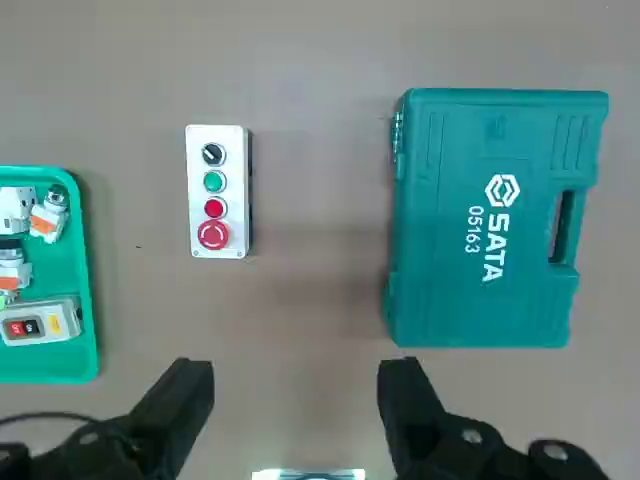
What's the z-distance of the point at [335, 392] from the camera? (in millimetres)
Close to 634 mm.

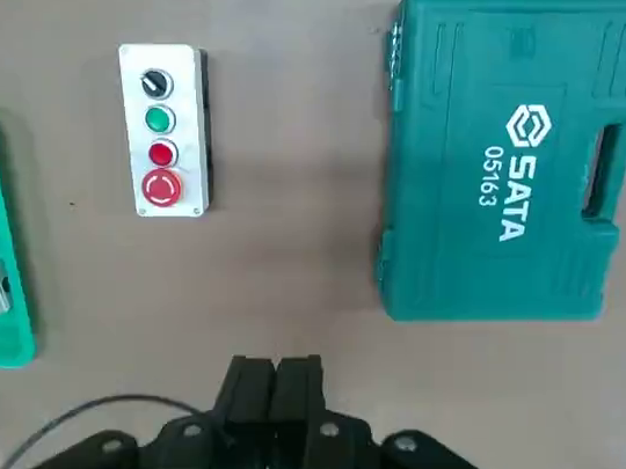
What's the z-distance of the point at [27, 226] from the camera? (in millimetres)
Close to 542 mm.

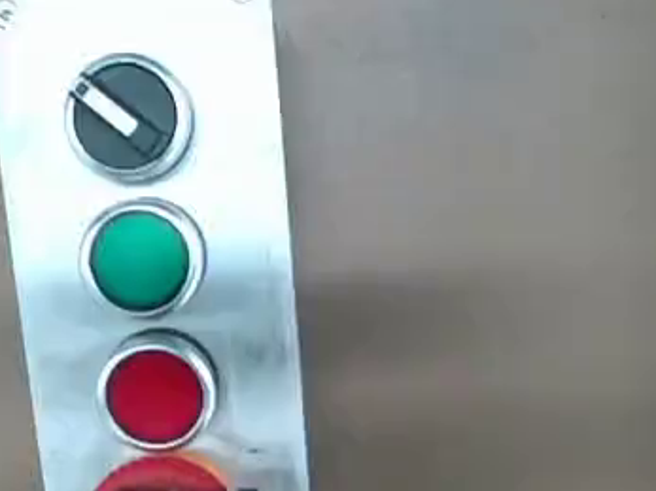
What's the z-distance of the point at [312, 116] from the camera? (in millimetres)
Close to 247 mm.

